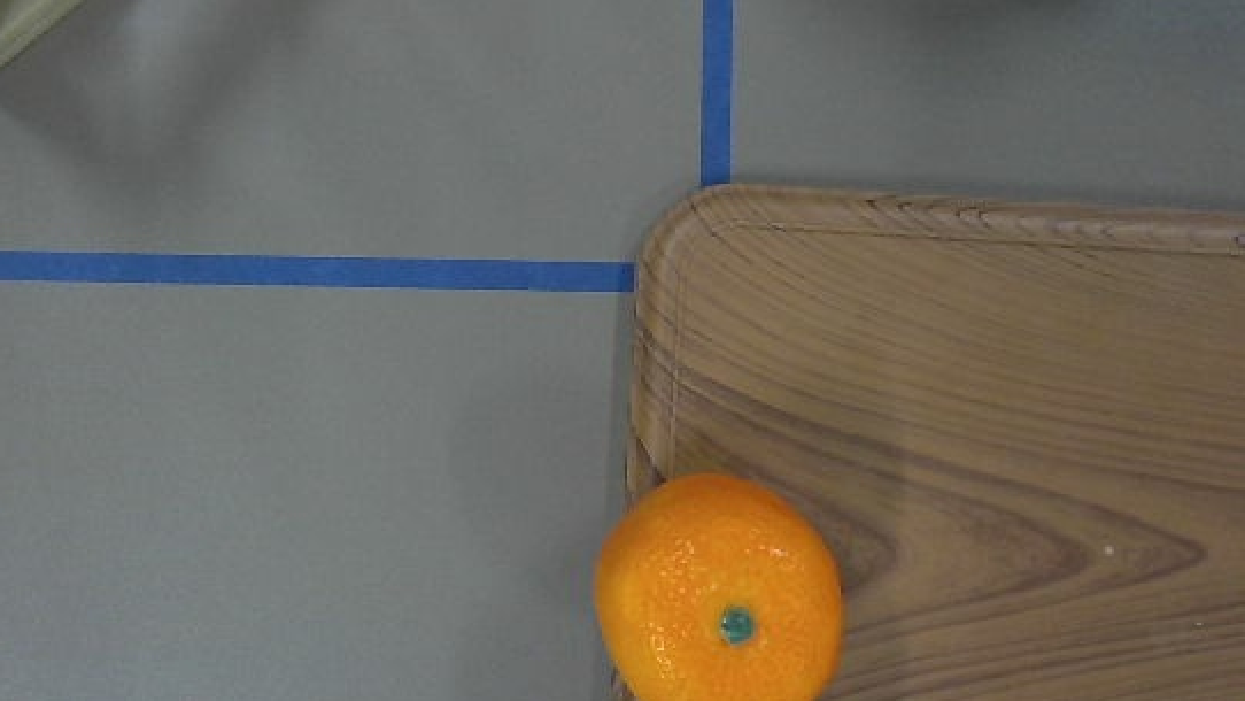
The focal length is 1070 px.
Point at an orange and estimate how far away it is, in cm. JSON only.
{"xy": [722, 603], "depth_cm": 28.7}
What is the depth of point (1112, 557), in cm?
33.1
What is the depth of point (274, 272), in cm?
35.8
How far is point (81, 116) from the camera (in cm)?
36.2
